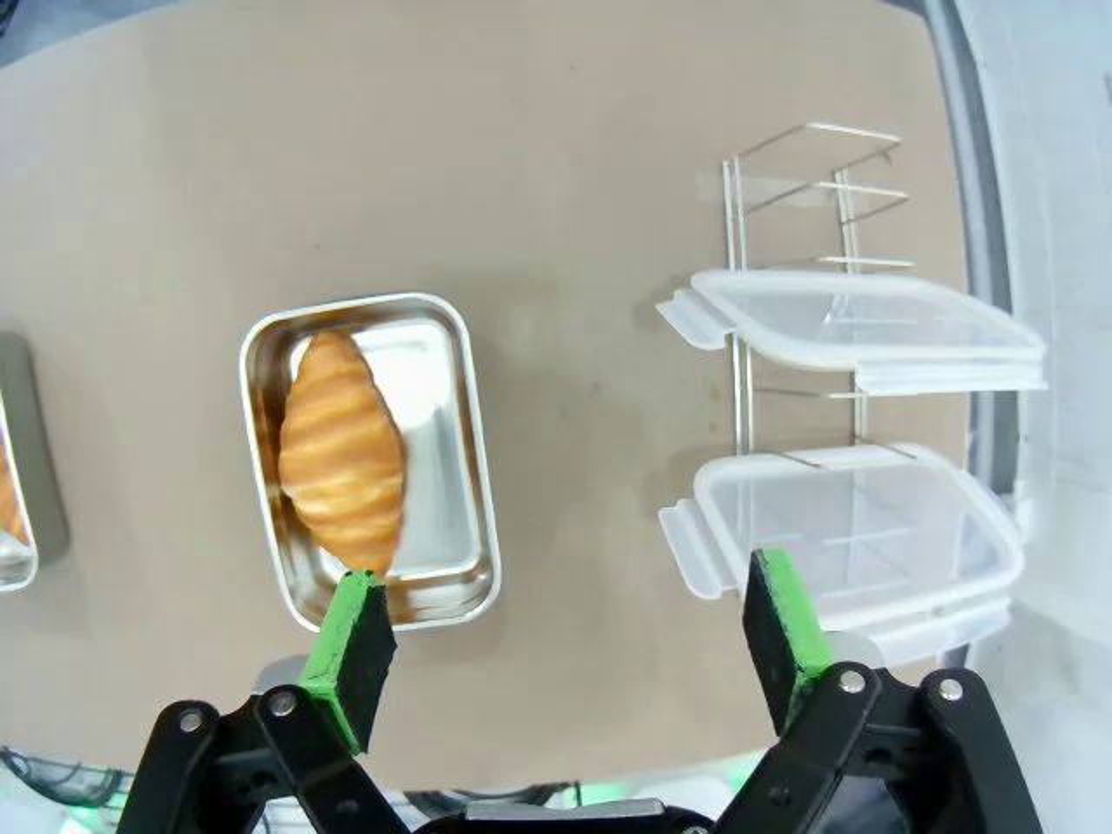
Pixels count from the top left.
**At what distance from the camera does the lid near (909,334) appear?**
about 26.8 cm

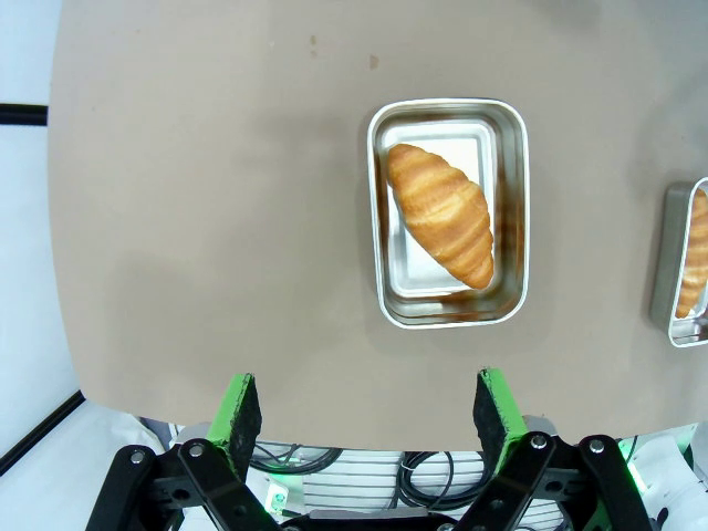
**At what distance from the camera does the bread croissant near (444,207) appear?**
about 30.8 cm

